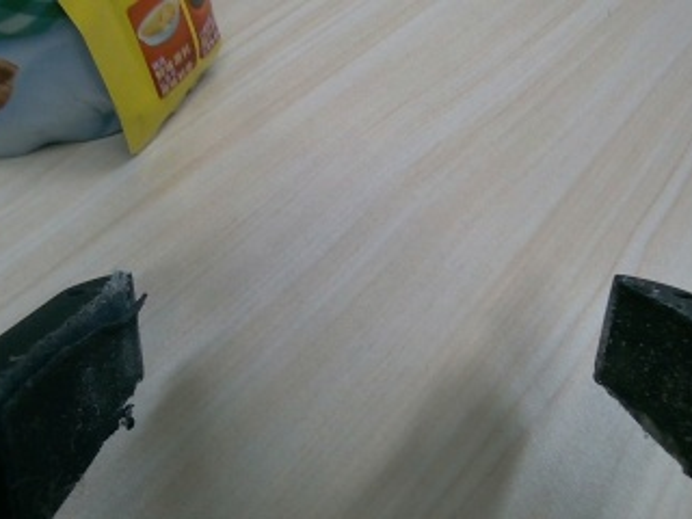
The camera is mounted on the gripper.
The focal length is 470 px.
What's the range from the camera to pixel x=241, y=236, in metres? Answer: 0.127
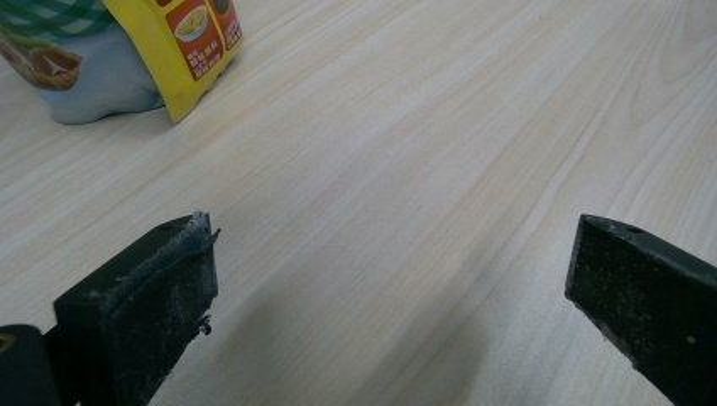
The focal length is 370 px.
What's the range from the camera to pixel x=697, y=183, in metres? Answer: 0.153
